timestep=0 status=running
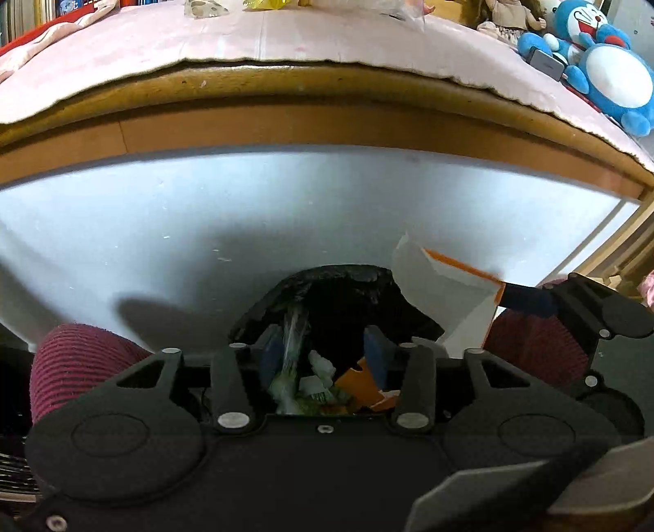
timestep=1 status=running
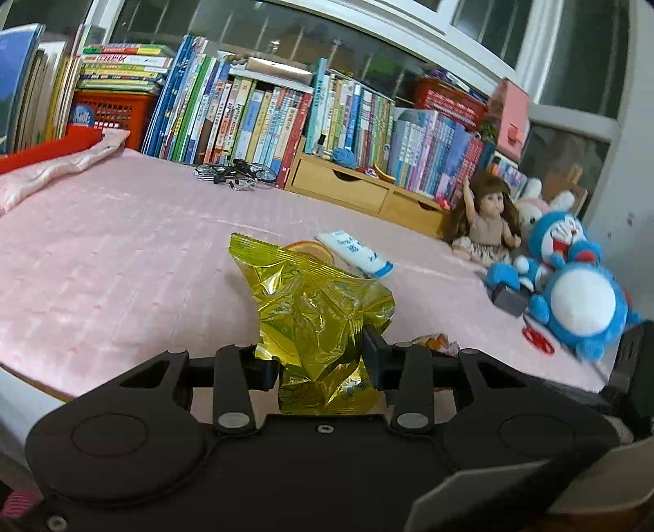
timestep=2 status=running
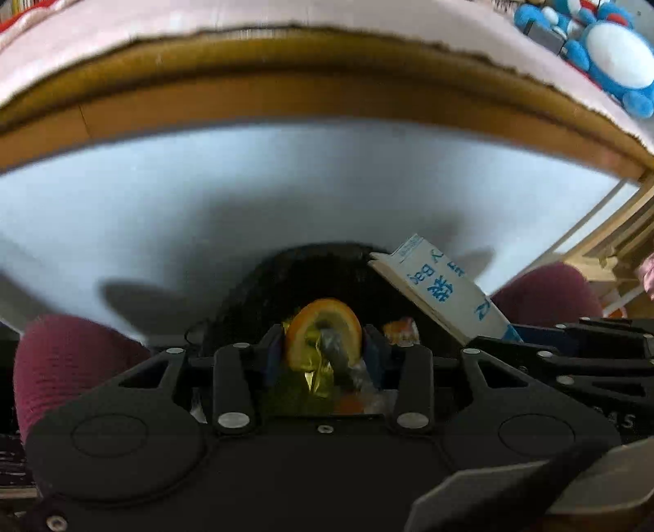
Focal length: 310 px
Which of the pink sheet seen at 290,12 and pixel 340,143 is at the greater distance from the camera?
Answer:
Pixel 340,143
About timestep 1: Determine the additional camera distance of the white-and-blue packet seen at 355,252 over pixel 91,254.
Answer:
22.8 cm
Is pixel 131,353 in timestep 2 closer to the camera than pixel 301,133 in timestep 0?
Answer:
No
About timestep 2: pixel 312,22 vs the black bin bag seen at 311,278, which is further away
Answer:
The black bin bag seen at 311,278
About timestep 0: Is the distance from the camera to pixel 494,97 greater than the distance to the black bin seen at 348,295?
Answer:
No
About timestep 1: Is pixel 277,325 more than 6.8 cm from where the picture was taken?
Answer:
Yes
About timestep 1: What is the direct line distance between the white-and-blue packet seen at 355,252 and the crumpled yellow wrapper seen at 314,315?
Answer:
32.9 cm
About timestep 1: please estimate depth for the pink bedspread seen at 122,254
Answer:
25.9 cm
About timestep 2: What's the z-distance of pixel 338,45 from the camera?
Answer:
12.8 cm
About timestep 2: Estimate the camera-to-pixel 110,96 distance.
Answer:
13.1 cm
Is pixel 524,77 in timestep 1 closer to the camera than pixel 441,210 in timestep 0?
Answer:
No
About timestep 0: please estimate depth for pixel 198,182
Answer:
24.3 cm
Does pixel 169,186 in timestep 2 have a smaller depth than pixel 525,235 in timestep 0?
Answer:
Yes
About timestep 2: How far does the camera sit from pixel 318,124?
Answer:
21.7 cm
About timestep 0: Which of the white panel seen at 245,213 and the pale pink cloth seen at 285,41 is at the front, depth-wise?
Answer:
The pale pink cloth
